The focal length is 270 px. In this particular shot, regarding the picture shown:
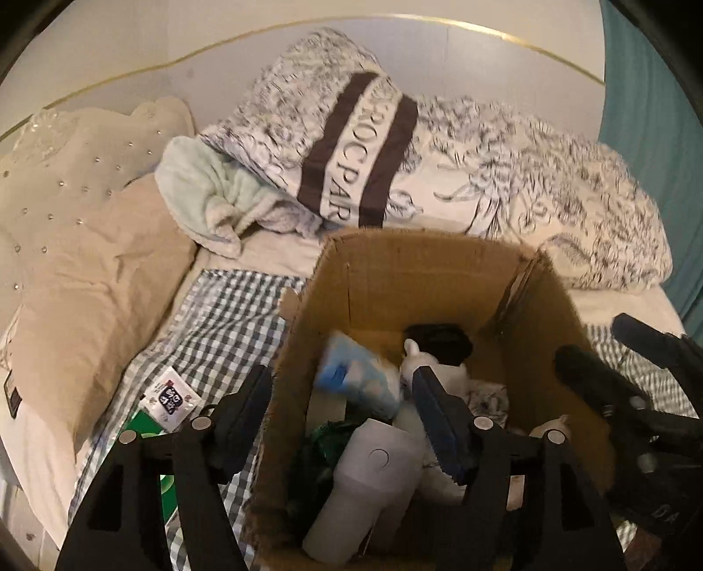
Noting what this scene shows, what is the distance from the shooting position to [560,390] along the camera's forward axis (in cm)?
16.7

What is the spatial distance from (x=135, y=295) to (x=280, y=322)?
227mm

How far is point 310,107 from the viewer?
1.189 ft

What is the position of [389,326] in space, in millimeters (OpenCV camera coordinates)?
(61, 30, 334)

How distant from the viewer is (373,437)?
0.14m

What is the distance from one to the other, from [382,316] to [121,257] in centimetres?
41.8

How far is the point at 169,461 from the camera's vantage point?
0.06 metres

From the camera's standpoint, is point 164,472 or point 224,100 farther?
point 224,100

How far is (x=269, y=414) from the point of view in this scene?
5.18 inches

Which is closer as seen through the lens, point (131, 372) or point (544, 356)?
point (544, 356)

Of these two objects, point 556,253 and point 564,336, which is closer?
point 564,336

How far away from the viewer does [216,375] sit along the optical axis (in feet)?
0.99

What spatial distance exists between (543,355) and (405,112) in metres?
0.38

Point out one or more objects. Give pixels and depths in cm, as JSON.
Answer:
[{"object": "mint towel", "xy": [207, 193], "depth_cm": 42.2}, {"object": "grey tumbler", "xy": [365, 488], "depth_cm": 12.0}, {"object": "green packet", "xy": [147, 430], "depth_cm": 17.9}, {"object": "brown cardboard box", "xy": [396, 272], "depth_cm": 27.3}, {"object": "small white sachet", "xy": [169, 397], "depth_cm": 26.9}, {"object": "blue-white tissue pack", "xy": [356, 373], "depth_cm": 18.8}]

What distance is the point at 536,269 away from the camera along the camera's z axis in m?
0.22

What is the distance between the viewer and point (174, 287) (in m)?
0.39

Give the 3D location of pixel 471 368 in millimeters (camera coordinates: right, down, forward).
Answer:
(157, 80, 294)

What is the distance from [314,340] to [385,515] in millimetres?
144
